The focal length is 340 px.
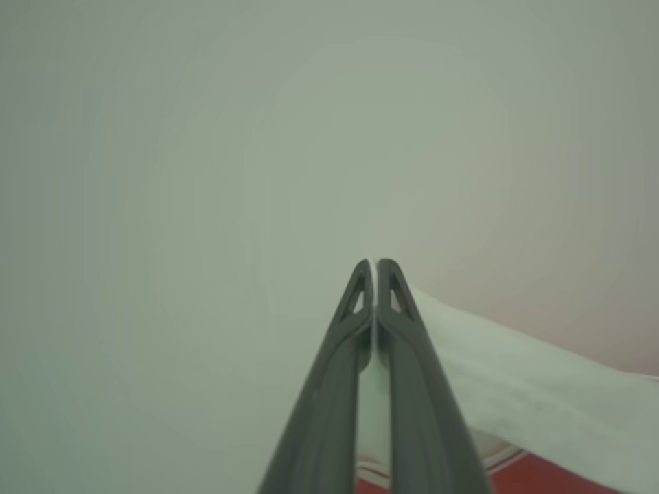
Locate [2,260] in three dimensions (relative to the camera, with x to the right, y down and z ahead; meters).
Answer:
(-0.266, 0.011, 0.289)

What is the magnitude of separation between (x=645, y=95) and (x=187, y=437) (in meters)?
0.472

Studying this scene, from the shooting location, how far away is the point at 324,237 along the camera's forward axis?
10.63 inches

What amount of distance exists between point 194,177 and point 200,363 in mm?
154

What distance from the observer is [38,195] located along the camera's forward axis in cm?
28.4

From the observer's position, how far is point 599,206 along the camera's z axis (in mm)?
236

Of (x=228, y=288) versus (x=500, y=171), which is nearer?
(x=500, y=171)

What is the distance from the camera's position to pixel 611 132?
0.232 meters

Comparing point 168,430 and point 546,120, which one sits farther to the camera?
point 168,430

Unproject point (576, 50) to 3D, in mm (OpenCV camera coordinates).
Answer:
(191, -154, 237)

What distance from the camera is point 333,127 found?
0.870 feet

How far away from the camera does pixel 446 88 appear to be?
252 millimetres

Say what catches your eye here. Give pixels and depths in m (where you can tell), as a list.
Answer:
- pale backdrop (136,138): 0.278 m
- garment (547,398)

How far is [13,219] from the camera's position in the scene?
0.937ft

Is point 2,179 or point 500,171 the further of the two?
point 2,179

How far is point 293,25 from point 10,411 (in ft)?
1.314

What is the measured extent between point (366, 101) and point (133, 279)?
23.3 cm

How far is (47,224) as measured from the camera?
284 mm
